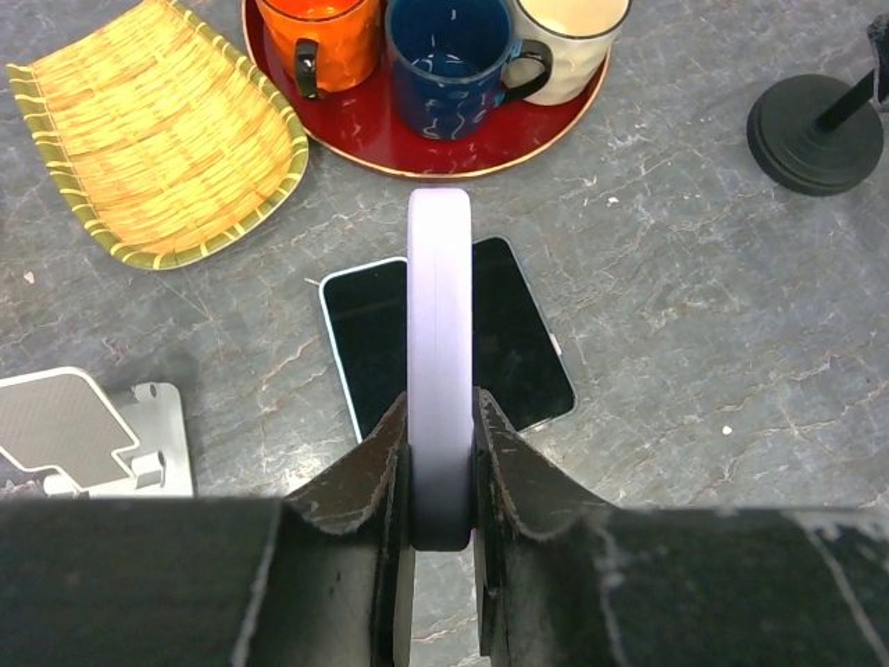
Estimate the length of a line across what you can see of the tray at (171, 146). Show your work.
True size ≈ 16.5 cm
Edge pixels: (57, 185), (270, 82)
Size in the image = √((270 − 57)² + (185 − 82)²) = 237 px
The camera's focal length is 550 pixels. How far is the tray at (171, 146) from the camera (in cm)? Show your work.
Depth = focal length × true size ÷ size in the image = 550 × 16.5 ÷ 237 = 38.3 cm
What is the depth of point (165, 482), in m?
0.365
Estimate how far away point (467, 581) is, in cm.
37.8
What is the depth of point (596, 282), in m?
0.432
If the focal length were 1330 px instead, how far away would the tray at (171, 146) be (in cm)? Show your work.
Depth = focal length × true size ÷ size in the image = 1330 × 16.5 ÷ 237 = 92.6 cm
